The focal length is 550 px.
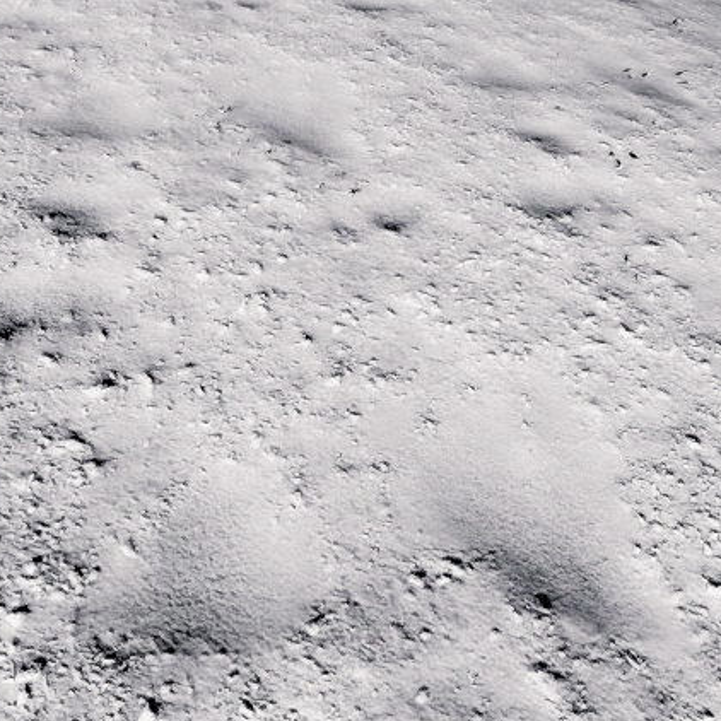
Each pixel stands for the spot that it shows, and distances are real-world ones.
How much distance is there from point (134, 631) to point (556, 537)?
2060mm

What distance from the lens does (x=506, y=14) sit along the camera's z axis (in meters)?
7.26

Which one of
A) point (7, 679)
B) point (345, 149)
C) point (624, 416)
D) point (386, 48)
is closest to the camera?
point (7, 679)

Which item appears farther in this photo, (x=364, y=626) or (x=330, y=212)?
(x=330, y=212)

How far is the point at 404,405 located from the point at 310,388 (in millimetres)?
570

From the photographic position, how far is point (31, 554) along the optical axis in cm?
262

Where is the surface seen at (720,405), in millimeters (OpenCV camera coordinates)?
(2334, 296, 3322)

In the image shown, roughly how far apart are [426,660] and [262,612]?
2.54 feet

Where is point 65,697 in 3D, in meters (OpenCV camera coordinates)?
(-1.18, 1.37, 2.25)

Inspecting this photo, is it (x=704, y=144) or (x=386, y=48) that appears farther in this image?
(x=386, y=48)

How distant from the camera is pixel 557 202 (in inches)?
182

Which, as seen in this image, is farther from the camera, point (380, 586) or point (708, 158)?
point (708, 158)

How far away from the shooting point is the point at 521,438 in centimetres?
313

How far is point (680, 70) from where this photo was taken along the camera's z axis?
21.5ft

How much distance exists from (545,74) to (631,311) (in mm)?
3706

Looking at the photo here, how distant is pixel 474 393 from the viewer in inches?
131

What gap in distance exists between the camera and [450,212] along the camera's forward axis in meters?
4.46

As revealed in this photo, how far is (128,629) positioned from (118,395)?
130 cm

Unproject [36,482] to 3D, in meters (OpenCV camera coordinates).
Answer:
(-1.59, 0.62, 2.85)

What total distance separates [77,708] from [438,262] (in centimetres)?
330

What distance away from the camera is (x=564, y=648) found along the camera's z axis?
2.41 m

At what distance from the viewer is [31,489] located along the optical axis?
2.83 meters

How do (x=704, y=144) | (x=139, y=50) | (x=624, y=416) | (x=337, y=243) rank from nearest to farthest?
(x=624, y=416)
(x=337, y=243)
(x=704, y=144)
(x=139, y=50)
